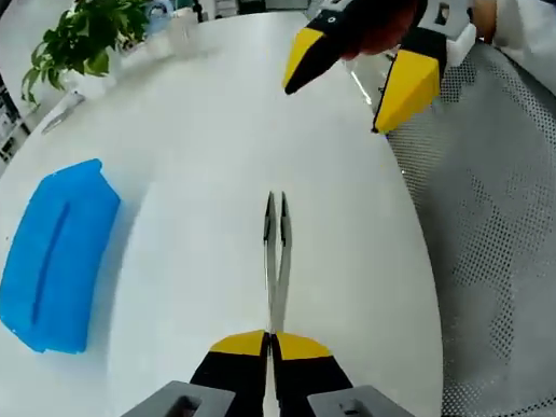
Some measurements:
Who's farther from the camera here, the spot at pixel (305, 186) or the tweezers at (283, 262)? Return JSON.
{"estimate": "spot at pixel (305, 186)"}
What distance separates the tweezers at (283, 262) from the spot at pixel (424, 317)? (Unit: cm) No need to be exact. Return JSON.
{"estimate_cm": 11}
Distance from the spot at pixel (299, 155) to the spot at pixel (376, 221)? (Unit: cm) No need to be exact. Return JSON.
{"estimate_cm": 9}
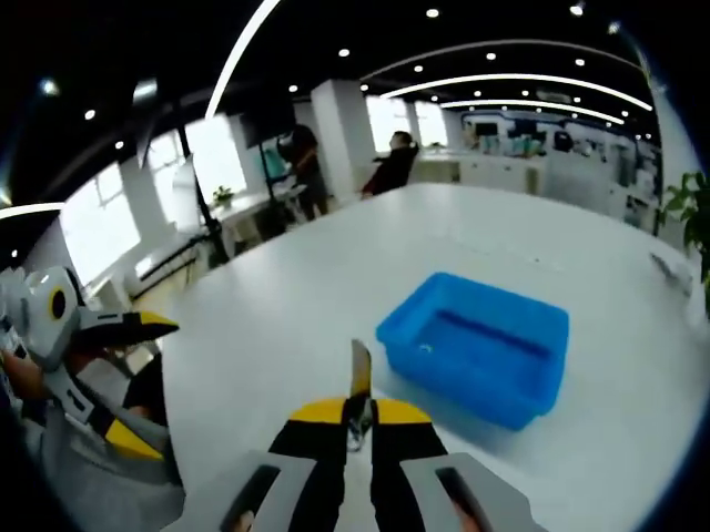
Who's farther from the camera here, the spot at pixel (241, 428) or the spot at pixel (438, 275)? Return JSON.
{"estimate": "spot at pixel (438, 275)"}
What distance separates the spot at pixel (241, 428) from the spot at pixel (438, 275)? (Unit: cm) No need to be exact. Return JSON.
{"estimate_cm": 29}
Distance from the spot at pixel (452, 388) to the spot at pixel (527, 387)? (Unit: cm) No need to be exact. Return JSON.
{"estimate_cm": 9}
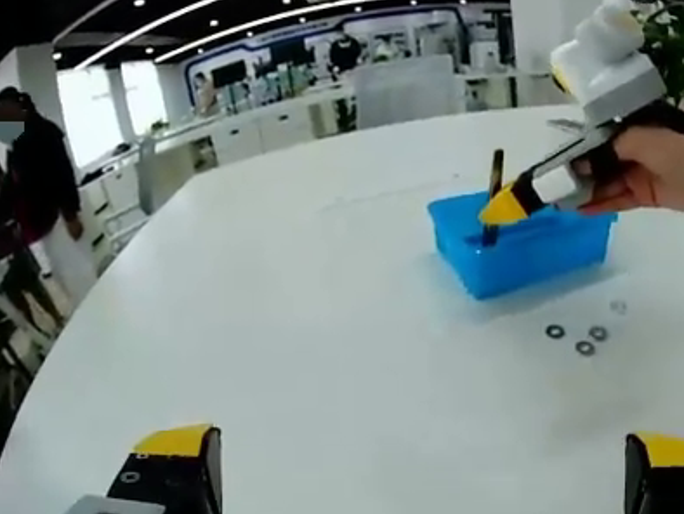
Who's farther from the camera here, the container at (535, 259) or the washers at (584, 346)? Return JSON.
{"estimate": "container"}
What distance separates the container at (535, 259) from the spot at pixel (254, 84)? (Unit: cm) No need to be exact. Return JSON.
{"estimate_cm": 536}
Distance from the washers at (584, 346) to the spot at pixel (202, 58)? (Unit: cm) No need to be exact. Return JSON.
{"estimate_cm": 629}
